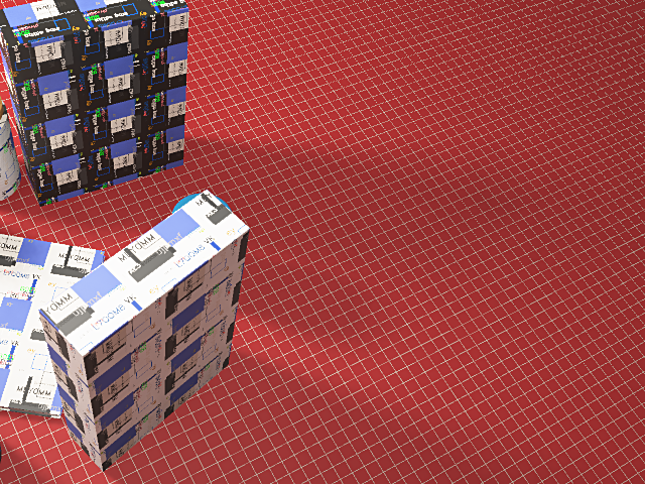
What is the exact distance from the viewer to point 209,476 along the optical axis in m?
0.96

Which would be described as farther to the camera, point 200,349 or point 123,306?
point 200,349

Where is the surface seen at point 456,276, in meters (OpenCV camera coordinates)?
(0.176, 0.046, 1.152)

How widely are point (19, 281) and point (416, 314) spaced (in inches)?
19.18

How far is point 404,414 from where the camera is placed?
1036mm

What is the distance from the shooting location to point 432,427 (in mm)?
1034

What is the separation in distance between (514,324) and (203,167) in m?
0.46

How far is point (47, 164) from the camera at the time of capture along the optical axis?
104.9 cm

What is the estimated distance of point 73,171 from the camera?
108.2cm

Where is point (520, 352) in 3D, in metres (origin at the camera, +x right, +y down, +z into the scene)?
(0.251, 0.140, 1.106)

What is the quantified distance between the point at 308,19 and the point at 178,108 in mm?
376

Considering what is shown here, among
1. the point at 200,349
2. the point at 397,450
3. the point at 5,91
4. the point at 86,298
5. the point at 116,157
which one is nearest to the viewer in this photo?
the point at 86,298

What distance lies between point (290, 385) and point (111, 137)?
370 mm

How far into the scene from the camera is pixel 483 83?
135.0 centimetres

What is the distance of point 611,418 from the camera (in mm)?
1076

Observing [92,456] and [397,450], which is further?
[397,450]

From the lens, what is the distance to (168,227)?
773mm

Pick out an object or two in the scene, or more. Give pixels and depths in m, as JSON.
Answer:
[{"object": "box", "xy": [147, 327], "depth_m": 0.760}]
